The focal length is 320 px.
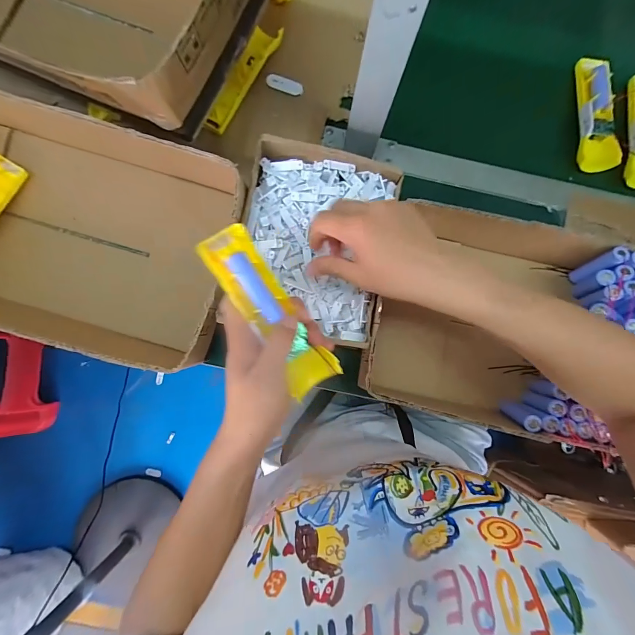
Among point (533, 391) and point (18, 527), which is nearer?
point (533, 391)

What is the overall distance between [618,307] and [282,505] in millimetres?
410

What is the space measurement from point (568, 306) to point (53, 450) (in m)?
1.524

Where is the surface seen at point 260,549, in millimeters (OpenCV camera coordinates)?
(-37, 152, 212)

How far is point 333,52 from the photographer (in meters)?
0.435

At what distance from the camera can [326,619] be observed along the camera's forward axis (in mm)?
171

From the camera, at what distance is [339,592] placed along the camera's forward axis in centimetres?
18.2

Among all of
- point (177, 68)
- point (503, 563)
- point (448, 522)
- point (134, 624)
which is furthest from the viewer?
point (177, 68)

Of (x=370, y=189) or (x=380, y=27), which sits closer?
(x=380, y=27)

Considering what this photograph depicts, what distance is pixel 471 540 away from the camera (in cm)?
18.9

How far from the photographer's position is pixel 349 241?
28.0 centimetres

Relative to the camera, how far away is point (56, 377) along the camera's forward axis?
1121 mm

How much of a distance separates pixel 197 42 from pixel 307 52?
0.701 feet

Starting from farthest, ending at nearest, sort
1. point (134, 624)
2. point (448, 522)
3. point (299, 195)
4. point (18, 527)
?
point (18, 527), point (299, 195), point (134, 624), point (448, 522)

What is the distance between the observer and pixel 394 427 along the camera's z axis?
0.465 m

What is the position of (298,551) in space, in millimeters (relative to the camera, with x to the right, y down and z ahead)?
(-12, 144, 199)

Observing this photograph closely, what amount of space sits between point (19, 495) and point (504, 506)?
1.500m

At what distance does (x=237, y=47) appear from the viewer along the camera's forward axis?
0.345 metres

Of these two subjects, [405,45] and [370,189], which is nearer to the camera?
[405,45]

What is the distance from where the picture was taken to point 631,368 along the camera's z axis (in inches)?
10.11

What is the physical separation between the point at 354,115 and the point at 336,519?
38.7 cm

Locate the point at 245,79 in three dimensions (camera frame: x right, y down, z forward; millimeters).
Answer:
(-93, -307, 417)

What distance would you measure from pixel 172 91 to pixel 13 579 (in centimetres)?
129.4
